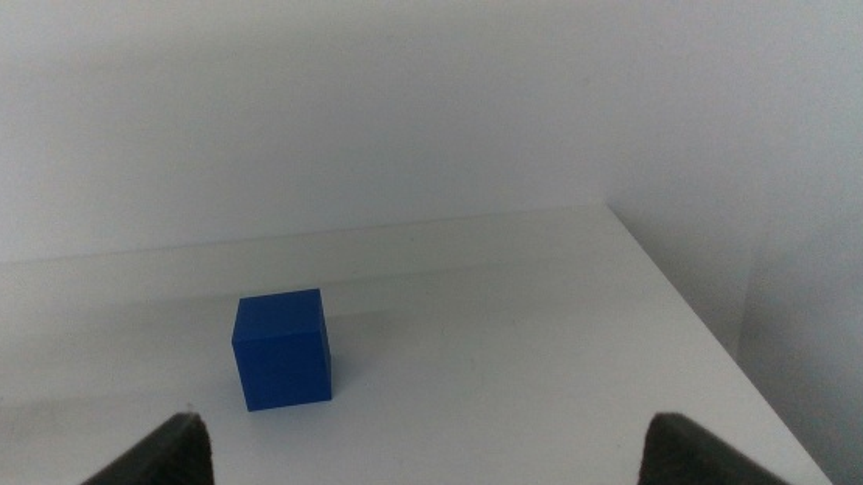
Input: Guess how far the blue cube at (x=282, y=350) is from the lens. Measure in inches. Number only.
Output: 15.6
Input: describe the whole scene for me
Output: A plain blue cube sits left of centre on a white surface, with pale walls or panels behind it and to the right. Two dark gripper fingers poke in at the bottom edge. Nothing else is on the surface in view.
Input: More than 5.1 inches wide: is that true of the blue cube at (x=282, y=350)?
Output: no
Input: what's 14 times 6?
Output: 14 times 6 is 84.
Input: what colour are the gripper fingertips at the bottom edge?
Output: They look black or very dark grey.
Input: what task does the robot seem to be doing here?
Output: Probably picking up a block
